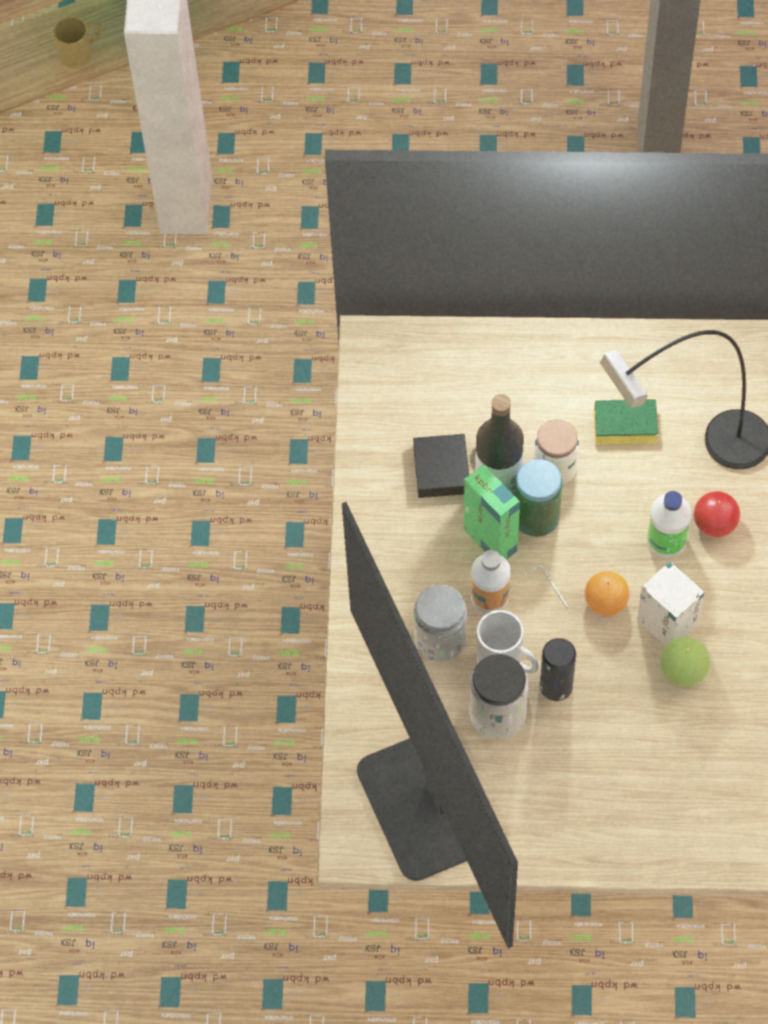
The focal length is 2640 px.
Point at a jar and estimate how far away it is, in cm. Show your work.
Position in the image: (538, 497)
Edge pixels: (517, 498), (561, 498)
Size in pixels = 561 - 517 = 44 px
Physical size ~ 7.0 cm
Distance = focal length * physical size / size in pixels = 2640 * 7.0 / 44 = 420.0 cm
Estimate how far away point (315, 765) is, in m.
5.095
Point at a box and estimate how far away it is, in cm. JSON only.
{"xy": [670, 604], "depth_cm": 411.0}
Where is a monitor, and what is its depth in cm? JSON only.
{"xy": [426, 765], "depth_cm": 394.9}
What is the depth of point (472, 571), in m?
4.172
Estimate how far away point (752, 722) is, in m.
4.150
